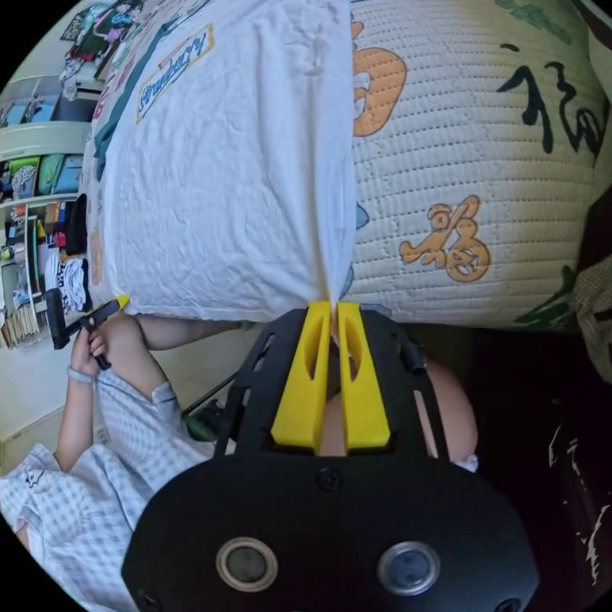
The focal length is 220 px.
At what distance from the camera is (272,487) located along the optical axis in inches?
1.70

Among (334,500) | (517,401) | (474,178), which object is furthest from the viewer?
(517,401)

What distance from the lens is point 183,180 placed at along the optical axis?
198 millimetres

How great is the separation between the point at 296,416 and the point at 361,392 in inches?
0.90

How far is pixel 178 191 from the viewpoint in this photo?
8.05 inches

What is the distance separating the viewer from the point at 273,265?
17.5 centimetres

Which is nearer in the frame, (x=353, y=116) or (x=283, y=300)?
(x=353, y=116)

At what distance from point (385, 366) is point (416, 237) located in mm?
83

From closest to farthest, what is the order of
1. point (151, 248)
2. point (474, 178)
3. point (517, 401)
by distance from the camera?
point (474, 178)
point (517, 401)
point (151, 248)

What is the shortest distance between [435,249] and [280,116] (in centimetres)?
14.1

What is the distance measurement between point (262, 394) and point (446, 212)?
130mm

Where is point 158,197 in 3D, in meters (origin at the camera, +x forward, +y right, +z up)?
(0.227, -0.185, 0.131)

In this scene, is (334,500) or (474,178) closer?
(334,500)

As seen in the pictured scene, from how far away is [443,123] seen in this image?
3.48 inches

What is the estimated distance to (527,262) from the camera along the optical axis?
9.1 cm

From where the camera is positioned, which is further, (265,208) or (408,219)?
(265,208)

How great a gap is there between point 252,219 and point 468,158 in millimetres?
156

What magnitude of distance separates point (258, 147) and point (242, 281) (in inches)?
4.47

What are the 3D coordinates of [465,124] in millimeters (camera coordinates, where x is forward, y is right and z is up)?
(83, 89, 107)

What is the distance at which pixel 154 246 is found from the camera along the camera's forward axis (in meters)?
0.250

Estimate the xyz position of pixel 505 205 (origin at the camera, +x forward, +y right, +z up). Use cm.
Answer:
(8.7, 11.1, 5.9)

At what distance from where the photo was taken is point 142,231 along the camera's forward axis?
10.30 inches

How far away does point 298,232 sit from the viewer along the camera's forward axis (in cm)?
15.2
